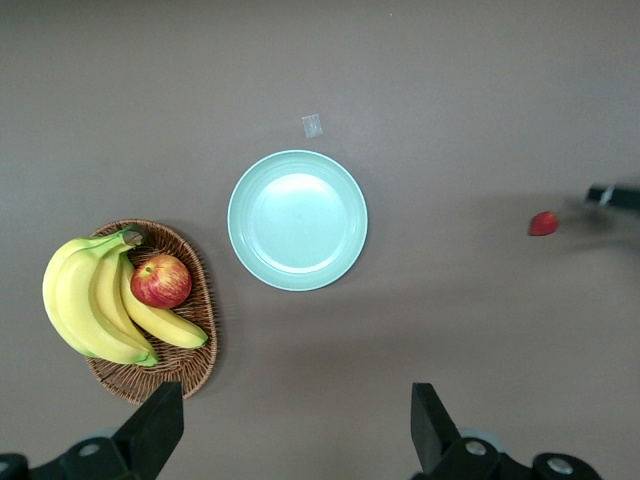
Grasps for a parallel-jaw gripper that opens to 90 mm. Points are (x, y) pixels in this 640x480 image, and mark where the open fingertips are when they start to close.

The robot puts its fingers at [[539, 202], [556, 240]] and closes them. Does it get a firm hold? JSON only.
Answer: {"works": true}

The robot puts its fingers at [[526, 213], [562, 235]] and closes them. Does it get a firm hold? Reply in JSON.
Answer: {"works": true}

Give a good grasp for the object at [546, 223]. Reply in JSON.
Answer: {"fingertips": [[520, 219], [567, 226]]}

